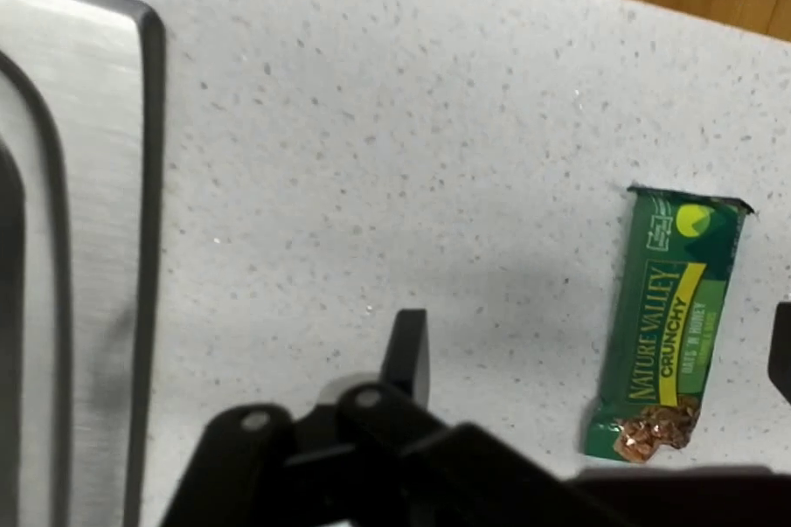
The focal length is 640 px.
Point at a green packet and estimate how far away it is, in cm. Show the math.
Location: (685, 228)
Opposite edges: (615, 318), (715, 336)
Size in the image = √((715 - 615)² + (336 - 318)²) = 102 px
Actual size ≈ 4.8 cm
Depth = focal length · actual size / size in the image = 640 · 4.8 / 102 = 30.1 cm
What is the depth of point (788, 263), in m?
0.306
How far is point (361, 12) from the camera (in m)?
0.245
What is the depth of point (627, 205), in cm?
28.5
